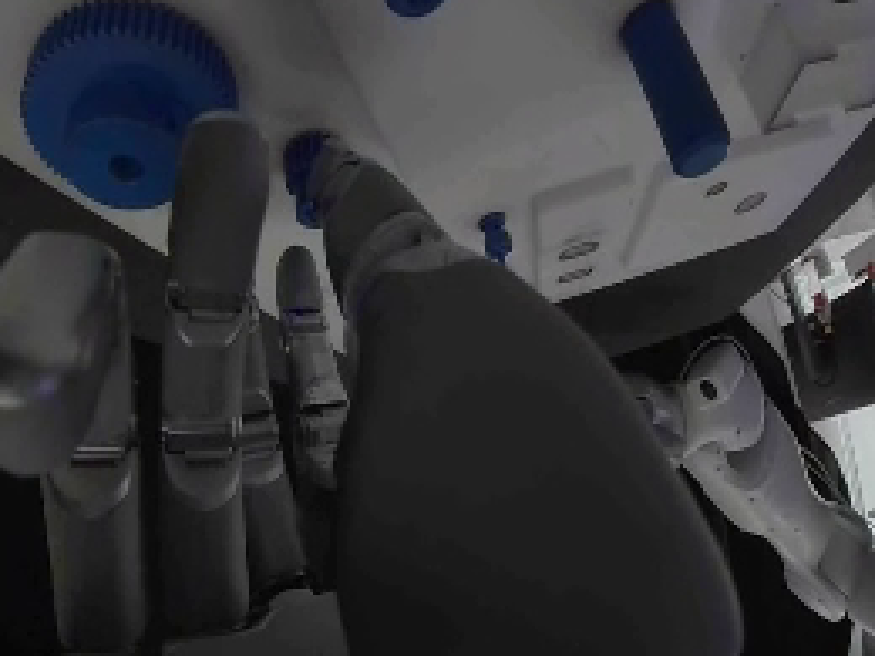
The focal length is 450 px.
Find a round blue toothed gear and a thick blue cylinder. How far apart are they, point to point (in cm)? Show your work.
Round blue toothed gear: at (116, 85), depth ≈ 9.4 cm
Thick blue cylinder: at (674, 85), depth ≈ 9.3 cm
Offset across the image ≈ 13.7 cm
Depth offset = 9.4 - 9.3 = 0.1 cm
Straight-line distance = √(offset across the image² + depth offset²) = √(13.7² + 0.1²) = 13.7 cm
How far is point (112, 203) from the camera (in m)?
0.120
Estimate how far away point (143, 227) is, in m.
0.166
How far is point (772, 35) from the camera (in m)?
0.117
